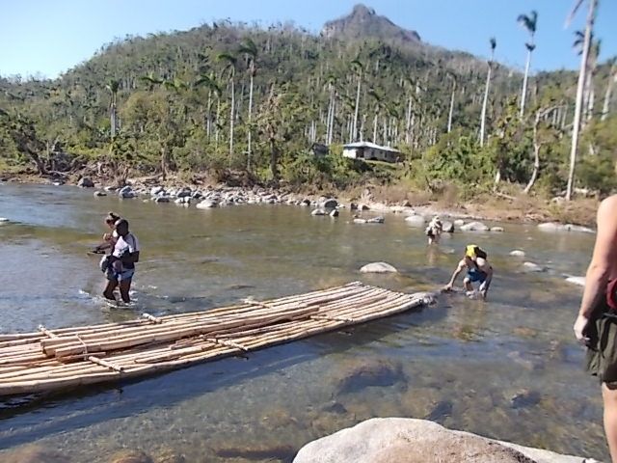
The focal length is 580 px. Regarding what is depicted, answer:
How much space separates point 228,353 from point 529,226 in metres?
27.9

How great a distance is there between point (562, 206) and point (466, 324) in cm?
2681

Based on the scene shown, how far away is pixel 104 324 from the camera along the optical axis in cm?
908

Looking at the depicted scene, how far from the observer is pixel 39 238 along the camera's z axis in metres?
19.6

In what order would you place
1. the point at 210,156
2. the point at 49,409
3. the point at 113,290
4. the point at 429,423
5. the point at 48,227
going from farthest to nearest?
the point at 210,156
the point at 48,227
the point at 113,290
the point at 49,409
the point at 429,423

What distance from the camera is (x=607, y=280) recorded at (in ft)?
12.3

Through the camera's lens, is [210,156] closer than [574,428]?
No

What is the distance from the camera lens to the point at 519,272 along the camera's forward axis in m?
17.4

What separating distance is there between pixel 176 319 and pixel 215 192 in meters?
37.5

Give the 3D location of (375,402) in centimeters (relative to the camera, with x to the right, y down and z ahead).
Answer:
(83, 212, 721)

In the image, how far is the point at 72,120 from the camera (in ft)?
254

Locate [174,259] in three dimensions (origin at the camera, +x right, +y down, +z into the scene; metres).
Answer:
(-3.84, 0.81, 16.58)

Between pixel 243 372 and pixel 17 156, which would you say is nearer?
pixel 243 372

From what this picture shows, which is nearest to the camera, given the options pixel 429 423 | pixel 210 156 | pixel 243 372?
pixel 429 423

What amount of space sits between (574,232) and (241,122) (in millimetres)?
38596

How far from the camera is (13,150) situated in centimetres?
5997

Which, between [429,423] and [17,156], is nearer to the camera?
[429,423]

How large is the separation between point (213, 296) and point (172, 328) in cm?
379

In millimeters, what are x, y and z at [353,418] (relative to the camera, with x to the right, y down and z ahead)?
(519, 2159, 6727)

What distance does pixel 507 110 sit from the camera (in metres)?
41.8

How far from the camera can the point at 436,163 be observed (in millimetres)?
46625

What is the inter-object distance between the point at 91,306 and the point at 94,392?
4.40 meters

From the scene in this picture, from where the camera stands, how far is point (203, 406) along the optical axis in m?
6.83
